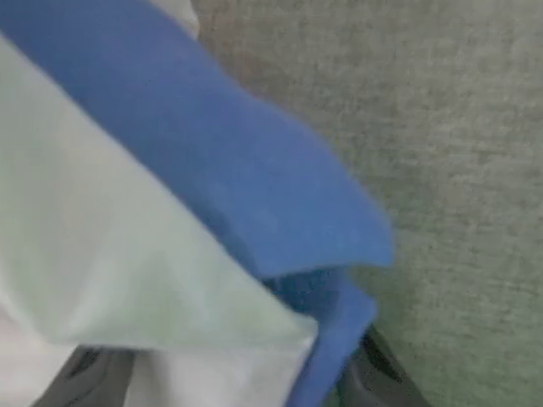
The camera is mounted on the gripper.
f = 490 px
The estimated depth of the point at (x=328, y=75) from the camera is 9 centimetres.
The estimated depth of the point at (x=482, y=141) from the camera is 9 centimetres.
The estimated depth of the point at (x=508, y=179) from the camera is 9 centimetres.
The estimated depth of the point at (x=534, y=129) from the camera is 8 centimetres.
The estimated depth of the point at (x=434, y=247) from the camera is 9 centimetres.
